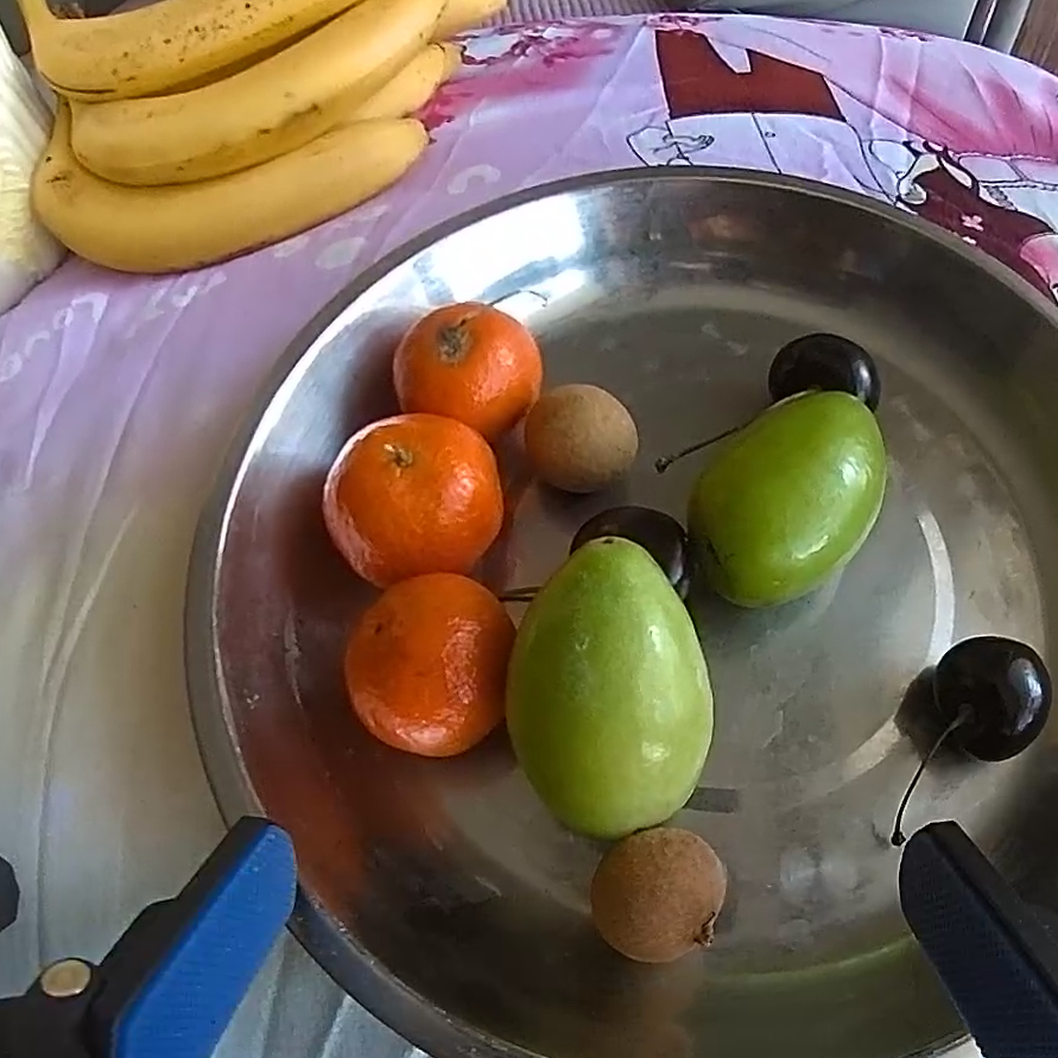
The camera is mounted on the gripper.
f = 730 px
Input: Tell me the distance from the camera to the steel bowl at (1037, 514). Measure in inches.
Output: 6.5
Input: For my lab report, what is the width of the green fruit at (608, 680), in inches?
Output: 1.4
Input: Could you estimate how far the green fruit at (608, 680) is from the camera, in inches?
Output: 4.6
